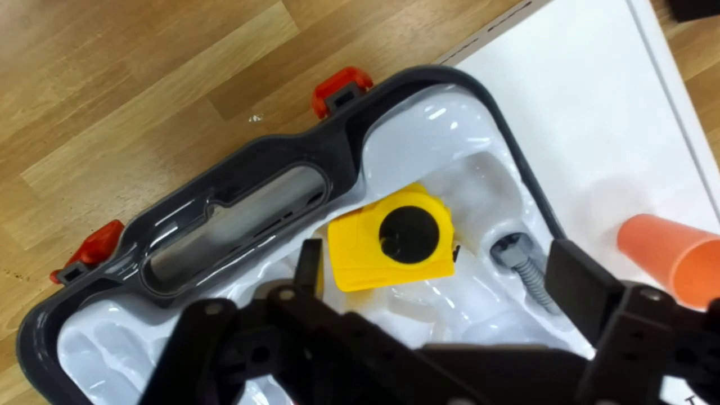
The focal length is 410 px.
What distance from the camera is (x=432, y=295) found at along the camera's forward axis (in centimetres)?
24.4

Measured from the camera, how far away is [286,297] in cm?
11.3

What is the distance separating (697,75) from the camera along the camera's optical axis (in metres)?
0.34

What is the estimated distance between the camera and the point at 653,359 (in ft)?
0.28

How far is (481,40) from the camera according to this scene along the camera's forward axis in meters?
0.25

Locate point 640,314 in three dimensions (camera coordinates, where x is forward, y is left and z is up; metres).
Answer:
(0.102, -0.069, -0.027)

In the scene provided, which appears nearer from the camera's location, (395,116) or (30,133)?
(395,116)

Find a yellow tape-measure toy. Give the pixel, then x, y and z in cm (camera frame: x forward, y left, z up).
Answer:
(374, 247), at (19.7, -0.7, -2.1)

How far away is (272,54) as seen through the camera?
1.025 ft

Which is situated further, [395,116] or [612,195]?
[612,195]

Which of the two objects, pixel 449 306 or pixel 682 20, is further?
pixel 682 20

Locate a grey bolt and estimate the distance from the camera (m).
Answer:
(526, 270), 0.209 m

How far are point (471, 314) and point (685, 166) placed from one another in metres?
0.16

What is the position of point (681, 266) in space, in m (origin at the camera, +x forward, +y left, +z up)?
(0.220, -0.171, -0.033)

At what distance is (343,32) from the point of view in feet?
1.02

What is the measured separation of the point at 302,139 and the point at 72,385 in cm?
18.3

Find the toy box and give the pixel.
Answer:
[331,155]

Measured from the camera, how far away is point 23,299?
0.35 m

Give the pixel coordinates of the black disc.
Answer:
[411, 235]

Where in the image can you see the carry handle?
(230, 177)

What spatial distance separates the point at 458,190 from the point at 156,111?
23.9 centimetres

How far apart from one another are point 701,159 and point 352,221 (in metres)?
0.22
